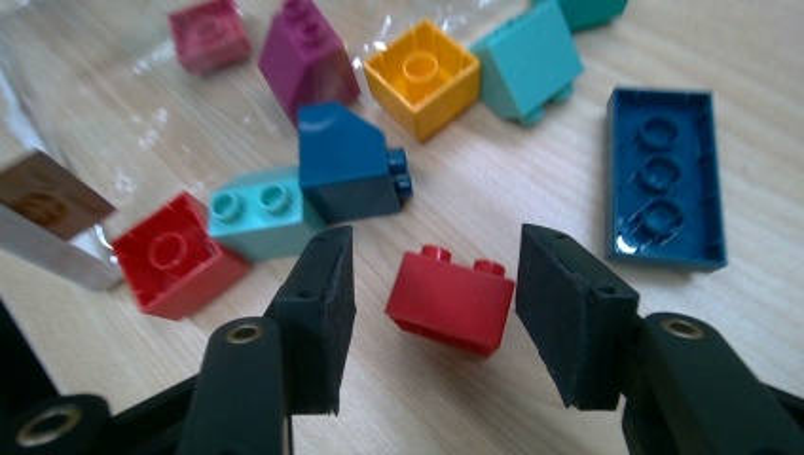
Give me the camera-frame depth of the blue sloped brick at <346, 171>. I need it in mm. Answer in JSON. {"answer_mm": 130}
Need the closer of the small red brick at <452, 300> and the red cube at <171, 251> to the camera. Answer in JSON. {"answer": "small red brick"}
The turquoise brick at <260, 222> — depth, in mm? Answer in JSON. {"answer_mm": 131}
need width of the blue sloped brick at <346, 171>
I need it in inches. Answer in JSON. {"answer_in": 1.3}
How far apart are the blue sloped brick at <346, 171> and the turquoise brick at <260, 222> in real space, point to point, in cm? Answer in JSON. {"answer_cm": 3.2}
